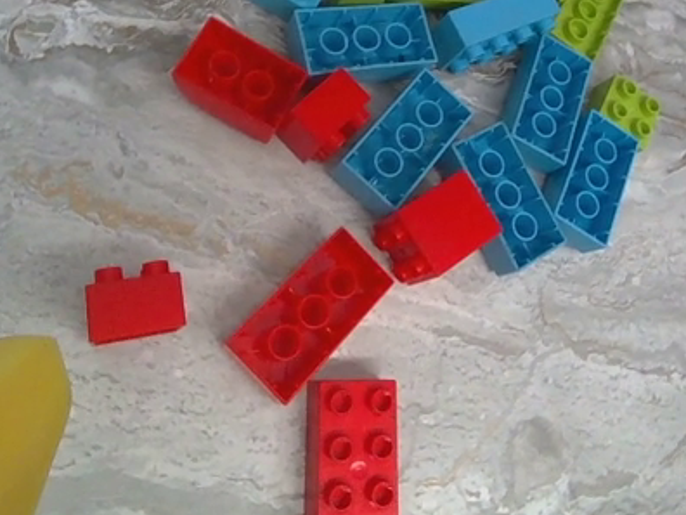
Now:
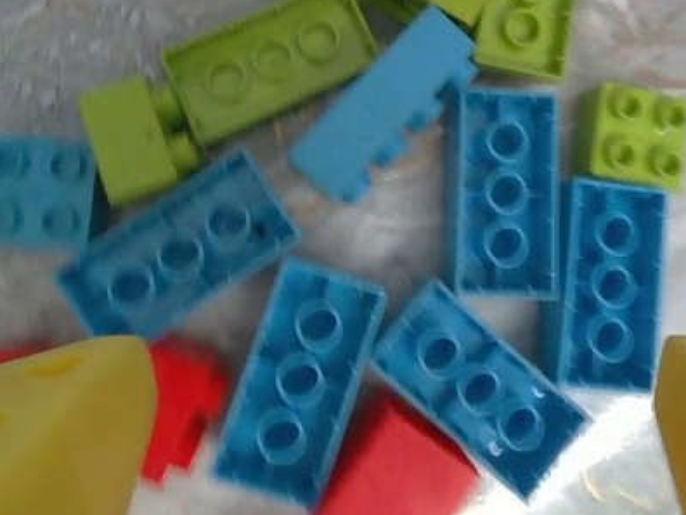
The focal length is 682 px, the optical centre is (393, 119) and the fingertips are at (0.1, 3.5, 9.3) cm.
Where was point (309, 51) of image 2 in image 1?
out of view
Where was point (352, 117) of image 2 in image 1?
[489, 10]
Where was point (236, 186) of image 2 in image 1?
[409, 20]
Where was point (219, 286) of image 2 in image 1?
[382, 64]
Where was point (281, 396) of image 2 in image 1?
[397, 141]
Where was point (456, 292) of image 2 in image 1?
[512, 134]
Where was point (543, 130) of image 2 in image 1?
[578, 79]
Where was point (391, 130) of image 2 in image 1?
[507, 28]
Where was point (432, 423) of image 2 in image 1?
[479, 195]
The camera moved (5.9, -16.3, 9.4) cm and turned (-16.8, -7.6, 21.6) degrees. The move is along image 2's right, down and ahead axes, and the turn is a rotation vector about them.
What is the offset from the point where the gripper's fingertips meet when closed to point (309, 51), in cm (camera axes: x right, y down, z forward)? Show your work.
In image 1: out of view, so can't triangulate
Depth ~ 21.9 cm
Right of the camera = (x - centre x) * depth / focal length = (309 - 393) * 21.9 / 682 = -2.7 cm
Down from the camera = (y - centre y) * depth / focal length = (51 - 119) * 21.9 / 682 = -2.2 cm
From the fingertips = (right, down, depth) - fingertips = (-2.7, -2.2, 21.9) - (0.1, 3.5, 9.3) = (-2.8, -5.7, 12.6) cm
Between the fingers? no
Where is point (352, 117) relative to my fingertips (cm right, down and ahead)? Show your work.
In image 1: (489, 10)
Lens distortion: small
With the camera's turn undone = (489, 10) rotated by (16.8, 7.6, -21.6) degrees = (503, -264)
Parallax in y = -264 - 117 = -381 px
Pixels from centre = -264 - 119 = -383 px
Depth = (focal length * move down - pixels from centre * move ahead) / parallax = (682 * (-16.3) - (-383) * 9.4) / (-381) = (-11116.6 - (-3600.2)) / (-381) = -7516.4 / (-381) = 19.7 cm
Right of the camera = (x - centre x) * depth / focal length = (352 - 393) * 19.7 / 682 = -1.2 cm
Down from the camera = (y - centre y) * depth / focal length = (117 - 119) * 19.7 / 682 = -0.1 cm
From the fingertips = (right, down, depth) - fingertips = (-1.2, -0.1, 19.7) - (0.1, 3.5, 9.3) = (-1.3, -3.6, 10.4) cm
Between the fingers? no
